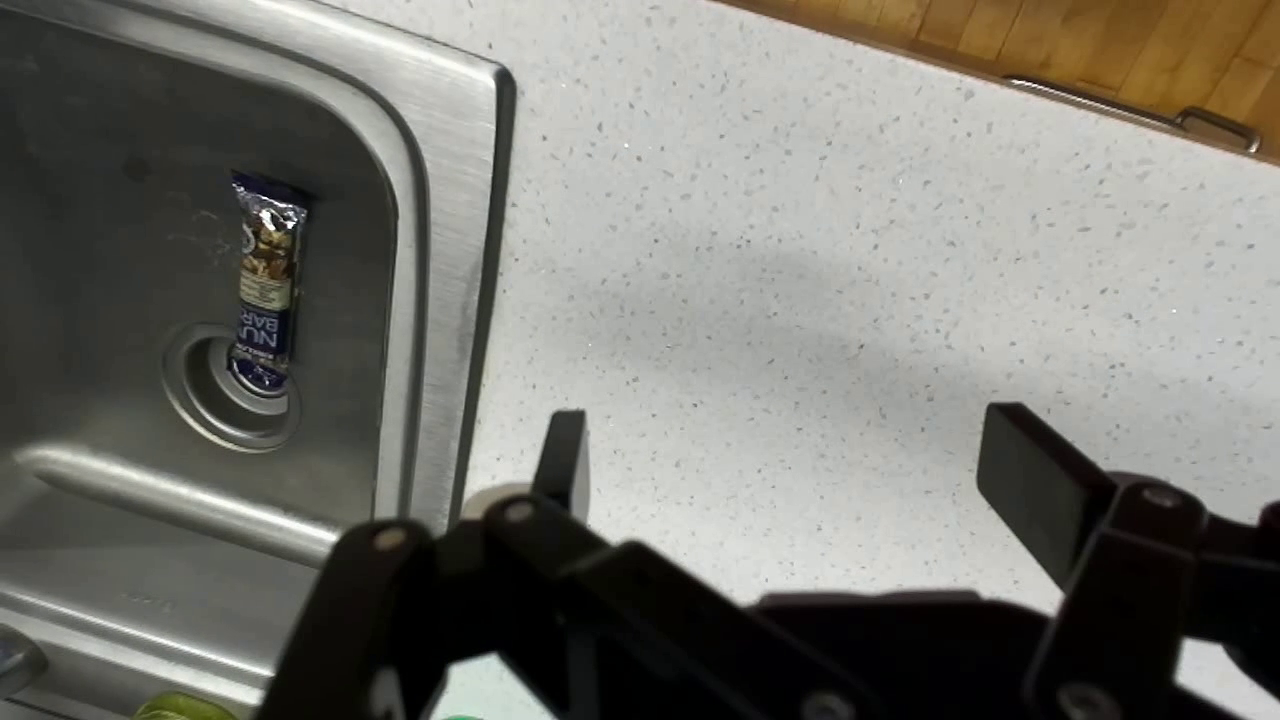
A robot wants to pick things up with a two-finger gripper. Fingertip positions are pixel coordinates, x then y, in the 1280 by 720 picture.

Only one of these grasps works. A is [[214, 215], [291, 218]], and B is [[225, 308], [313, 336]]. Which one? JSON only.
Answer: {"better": "B", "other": "finger_hits_object"}

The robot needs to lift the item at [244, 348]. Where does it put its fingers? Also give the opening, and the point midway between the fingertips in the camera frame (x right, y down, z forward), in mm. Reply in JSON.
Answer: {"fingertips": [[237, 261], [311, 286]], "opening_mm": 53, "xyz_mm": [-256, -53, 502]}

